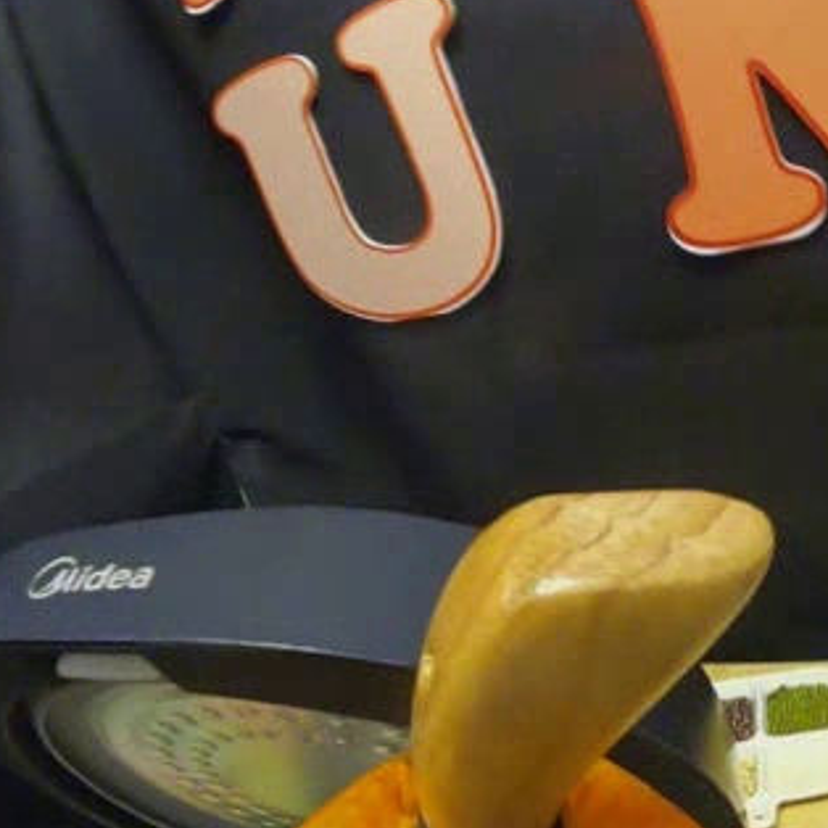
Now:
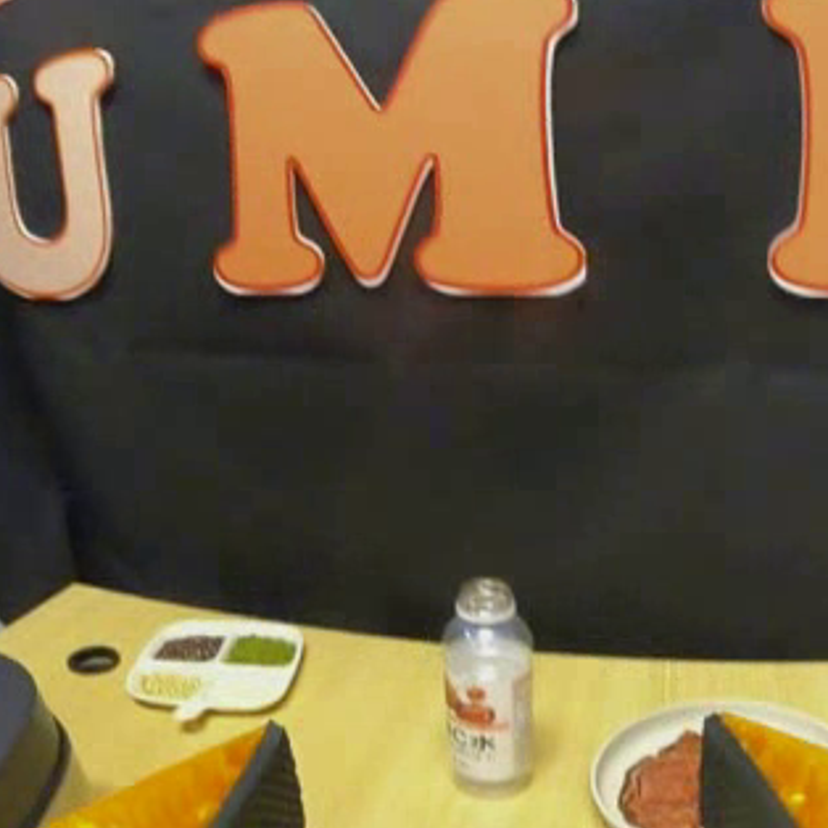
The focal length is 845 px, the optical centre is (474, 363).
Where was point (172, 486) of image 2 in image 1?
hidden
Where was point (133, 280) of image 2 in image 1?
[537, 270]
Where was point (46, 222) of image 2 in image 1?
[397, 222]
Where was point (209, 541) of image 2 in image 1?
hidden
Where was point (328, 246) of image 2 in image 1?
out of view
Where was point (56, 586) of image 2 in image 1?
hidden
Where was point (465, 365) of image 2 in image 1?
out of view
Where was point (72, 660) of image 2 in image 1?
hidden
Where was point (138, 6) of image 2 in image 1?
out of view
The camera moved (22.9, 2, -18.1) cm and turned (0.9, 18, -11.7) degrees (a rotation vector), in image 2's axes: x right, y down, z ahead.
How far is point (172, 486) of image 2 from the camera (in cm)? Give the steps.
Same point in image 1: hidden, so can't triangulate
Depth by eye ≈ 89.1 cm
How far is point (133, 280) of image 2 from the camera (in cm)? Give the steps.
Same point in image 1: (537, 270)
Lens distortion: too large to triangulate
Depth by eye ≈ 83.2 cm
